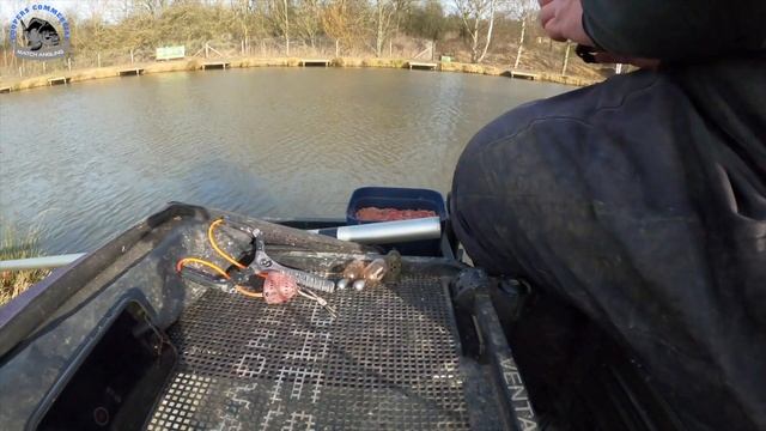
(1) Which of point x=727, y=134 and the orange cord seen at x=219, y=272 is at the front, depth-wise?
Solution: Point x=727, y=134 sits closer.
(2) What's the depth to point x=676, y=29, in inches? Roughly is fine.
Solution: Close to 21 in.
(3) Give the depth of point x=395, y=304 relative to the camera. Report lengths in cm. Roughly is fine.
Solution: Approximately 73 cm.
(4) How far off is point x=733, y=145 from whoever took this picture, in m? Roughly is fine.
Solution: Maybe 0.53 m.
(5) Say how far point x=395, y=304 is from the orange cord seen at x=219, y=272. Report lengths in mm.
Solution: Approximately 270 mm.
